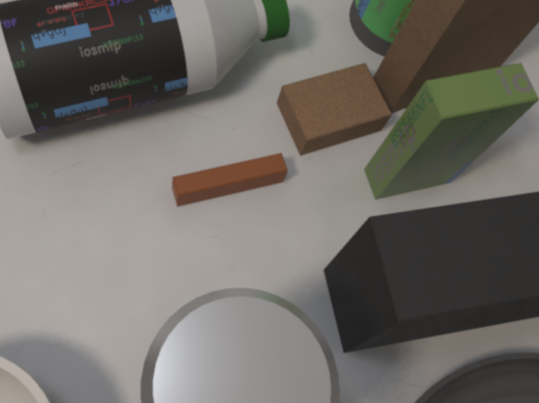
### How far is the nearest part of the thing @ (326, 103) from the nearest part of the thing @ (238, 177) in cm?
1.5 centimetres.

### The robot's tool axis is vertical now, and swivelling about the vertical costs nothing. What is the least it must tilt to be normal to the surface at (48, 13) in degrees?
9°.

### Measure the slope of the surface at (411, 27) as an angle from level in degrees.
90°.

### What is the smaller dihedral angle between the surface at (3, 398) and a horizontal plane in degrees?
46°.

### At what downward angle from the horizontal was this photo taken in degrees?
67°.

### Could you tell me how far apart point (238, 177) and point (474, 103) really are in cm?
12.7 centimetres.

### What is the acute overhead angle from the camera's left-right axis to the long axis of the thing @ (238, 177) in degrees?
17°.

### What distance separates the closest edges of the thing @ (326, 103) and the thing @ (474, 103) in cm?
2.0 centimetres.

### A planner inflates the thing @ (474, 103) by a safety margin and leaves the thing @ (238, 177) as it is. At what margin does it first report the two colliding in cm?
5.0 centimetres.

